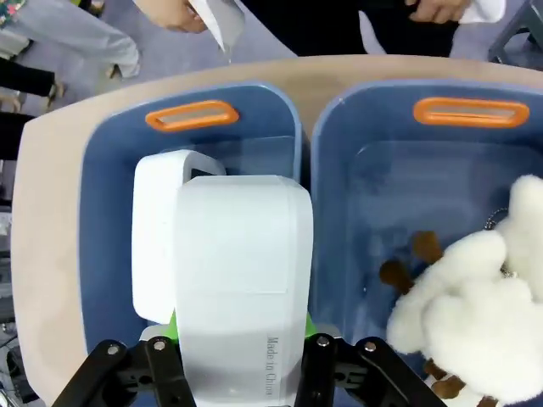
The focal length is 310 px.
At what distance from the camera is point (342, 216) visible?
21.8 cm

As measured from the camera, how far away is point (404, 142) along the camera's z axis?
222 mm

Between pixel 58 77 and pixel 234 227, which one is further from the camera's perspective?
pixel 58 77

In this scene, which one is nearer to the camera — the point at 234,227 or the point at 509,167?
the point at 234,227

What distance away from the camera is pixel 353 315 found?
0.758 feet

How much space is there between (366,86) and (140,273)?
7.90 inches

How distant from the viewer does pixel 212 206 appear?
0.090 metres

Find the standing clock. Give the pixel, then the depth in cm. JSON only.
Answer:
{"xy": [154, 238], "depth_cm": 21.0}

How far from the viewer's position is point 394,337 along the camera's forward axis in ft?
0.625

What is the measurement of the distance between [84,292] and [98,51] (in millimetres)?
1454

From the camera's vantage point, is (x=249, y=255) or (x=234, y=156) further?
(x=234, y=156)

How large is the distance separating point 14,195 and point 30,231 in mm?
122

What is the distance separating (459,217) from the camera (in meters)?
0.204

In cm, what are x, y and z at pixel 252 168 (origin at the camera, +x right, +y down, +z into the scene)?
(-1.7, -3.7, 27.1)

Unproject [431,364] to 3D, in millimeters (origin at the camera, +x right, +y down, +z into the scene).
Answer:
(112, 108, 176)

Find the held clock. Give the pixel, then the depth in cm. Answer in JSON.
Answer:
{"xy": [242, 271], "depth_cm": 9.1}

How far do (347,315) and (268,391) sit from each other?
0.145m

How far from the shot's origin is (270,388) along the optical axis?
0.101 m

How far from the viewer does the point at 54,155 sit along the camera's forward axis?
16.80 inches
